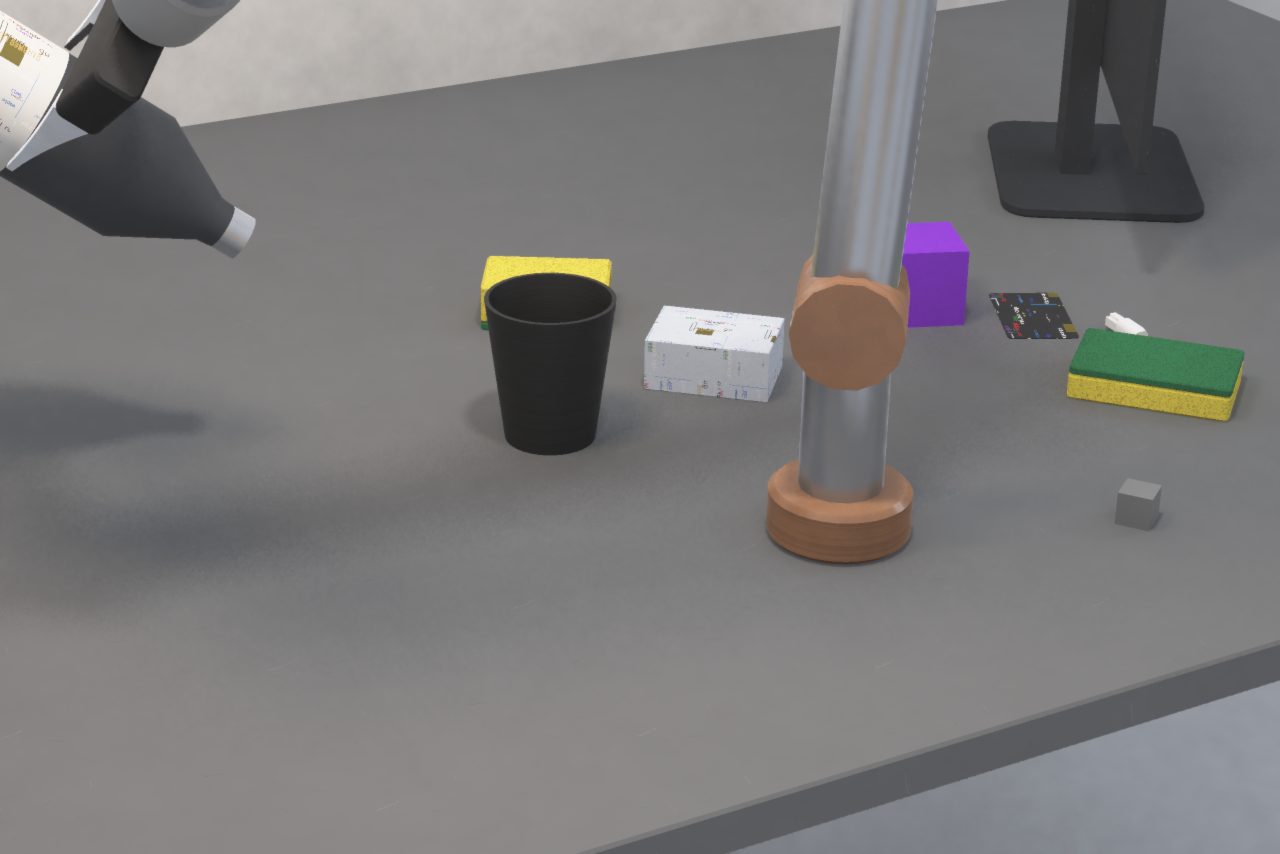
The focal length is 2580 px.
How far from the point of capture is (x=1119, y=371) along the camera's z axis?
5.965ft

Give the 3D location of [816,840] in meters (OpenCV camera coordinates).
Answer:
(0.178, 0.418, 2.601)

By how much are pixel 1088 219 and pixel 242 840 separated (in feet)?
3.521

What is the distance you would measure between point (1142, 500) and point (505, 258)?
1.812 ft

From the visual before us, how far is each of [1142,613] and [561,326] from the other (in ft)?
1.368

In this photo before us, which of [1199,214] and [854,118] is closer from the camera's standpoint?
[854,118]

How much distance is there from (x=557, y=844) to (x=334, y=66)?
3.911ft

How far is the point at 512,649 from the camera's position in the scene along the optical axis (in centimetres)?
151.2

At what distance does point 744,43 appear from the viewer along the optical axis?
2568 mm

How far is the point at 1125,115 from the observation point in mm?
2025

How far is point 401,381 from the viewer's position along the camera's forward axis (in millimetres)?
1842

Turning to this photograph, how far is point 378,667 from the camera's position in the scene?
149.2cm

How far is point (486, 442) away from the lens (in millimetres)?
1757

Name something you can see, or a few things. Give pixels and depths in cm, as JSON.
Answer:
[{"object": "sponge", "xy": [1156, 374], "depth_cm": 181.5}, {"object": "box", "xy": [714, 353], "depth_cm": 181.3}]

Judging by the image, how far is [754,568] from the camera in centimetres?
160.5

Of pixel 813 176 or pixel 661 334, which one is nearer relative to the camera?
pixel 661 334

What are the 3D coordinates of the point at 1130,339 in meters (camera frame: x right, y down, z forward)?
(0.356, -0.063, 1.868)

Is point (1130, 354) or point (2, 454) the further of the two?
point (1130, 354)
